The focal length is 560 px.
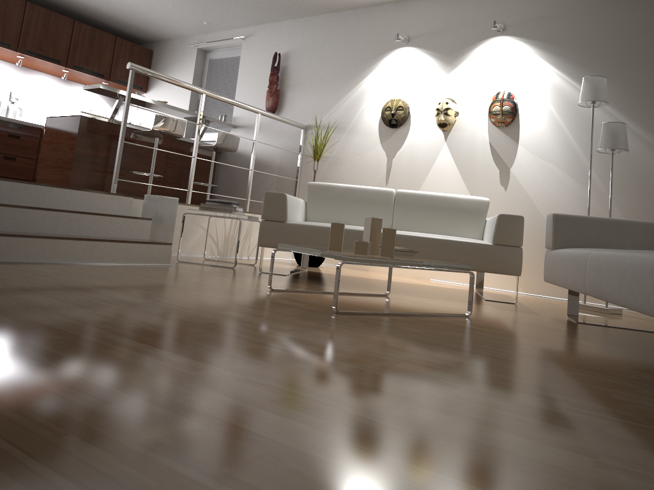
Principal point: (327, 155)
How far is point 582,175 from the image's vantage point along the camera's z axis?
14.9ft

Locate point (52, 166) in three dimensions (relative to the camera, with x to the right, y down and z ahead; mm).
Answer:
(-2728, 112, 5561)

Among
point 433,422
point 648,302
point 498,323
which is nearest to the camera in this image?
point 433,422

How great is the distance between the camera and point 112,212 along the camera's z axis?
401 centimetres

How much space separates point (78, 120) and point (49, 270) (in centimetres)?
296

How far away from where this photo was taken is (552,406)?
4.17 ft

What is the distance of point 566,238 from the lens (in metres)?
3.06

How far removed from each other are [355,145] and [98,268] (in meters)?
3.23

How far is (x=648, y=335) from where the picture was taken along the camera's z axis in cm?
275

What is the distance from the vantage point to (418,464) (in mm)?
858

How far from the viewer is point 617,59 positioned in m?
4.55

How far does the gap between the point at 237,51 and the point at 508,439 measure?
22.2ft

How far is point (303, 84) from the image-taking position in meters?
6.42

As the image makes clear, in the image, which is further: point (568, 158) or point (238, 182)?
point (238, 182)

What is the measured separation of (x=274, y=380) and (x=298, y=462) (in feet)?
1.42

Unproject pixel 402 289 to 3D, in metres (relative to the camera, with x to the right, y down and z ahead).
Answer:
(0.51, 0.92, 3.83)

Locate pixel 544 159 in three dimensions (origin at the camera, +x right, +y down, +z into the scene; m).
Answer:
(1.85, 0.03, 4.75)

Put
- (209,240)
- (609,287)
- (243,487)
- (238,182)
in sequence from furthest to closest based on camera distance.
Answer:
(238,182)
(209,240)
(609,287)
(243,487)

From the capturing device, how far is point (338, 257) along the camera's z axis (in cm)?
247

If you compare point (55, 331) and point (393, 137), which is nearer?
point (55, 331)

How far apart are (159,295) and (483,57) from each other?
3900mm

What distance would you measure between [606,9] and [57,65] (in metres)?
6.17

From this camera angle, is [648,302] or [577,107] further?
[577,107]
